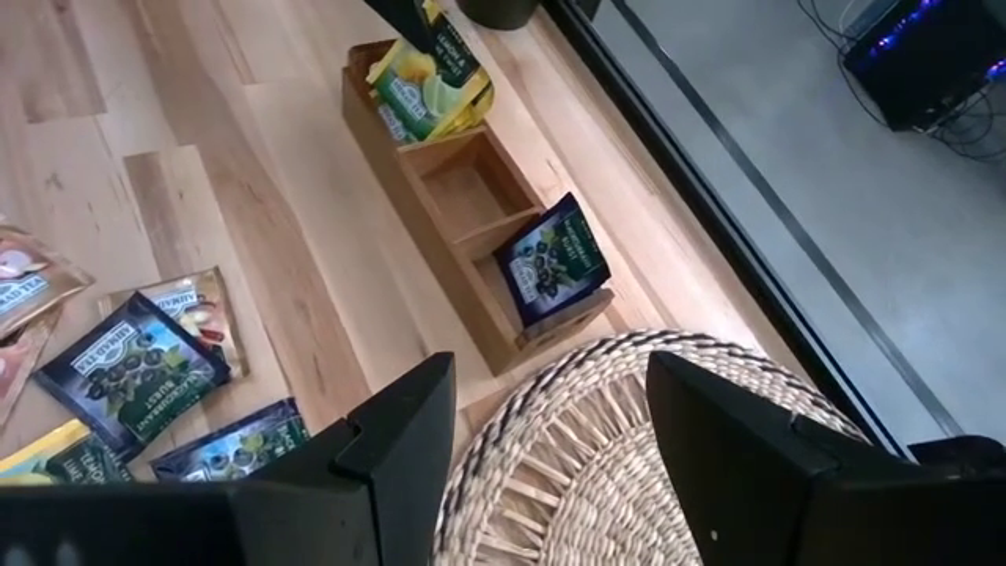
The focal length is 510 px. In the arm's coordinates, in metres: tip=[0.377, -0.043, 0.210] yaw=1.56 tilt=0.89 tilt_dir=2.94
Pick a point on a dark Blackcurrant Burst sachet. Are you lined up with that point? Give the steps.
Dark Blackcurrant Burst sachet: at (137, 370)
Going straight down, the gripper lands at: (446, 493)
Gap right in the picture ≈ -0.175 m
Gap up in the picture ≈ 0.055 m
Picture right, in the arm's axes = (cos(yaw), sin(yaw)) = (cos(1.56), sin(1.56)) = (0.011, 1.000)
Picture up, in the arm's axes = (-sin(yaw), cos(yaw)) = (-1.000, 0.011)
Move = gap right * picture right + gap up * picture up = -0.175 * (0.011, 1.000) + 0.055 * (-1.000, 0.011) = (-0.057, -0.174) m
Target = tip + move = (0.377, -0.043) + (-0.057, -0.174) = (0.320, -0.217) m
Length of the move = sqrt((-0.057)^2 + (-0.174)^2) = 0.183 m
Lined up (within 0.02 m)? 0.183 >= 0.02, so no
